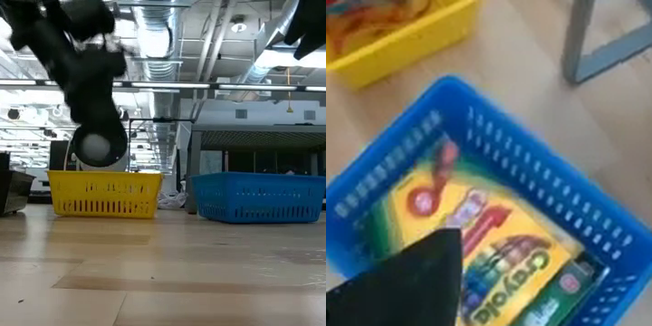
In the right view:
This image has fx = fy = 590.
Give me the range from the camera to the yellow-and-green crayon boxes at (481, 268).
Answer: 31.5 centimeters
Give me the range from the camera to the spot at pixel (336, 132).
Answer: 38.6 centimeters
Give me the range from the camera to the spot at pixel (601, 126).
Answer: 37.8 centimeters
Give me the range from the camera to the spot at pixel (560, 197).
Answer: 33.0 centimeters
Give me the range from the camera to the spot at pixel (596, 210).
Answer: 31.0 centimeters
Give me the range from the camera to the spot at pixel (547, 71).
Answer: 39.3 centimeters
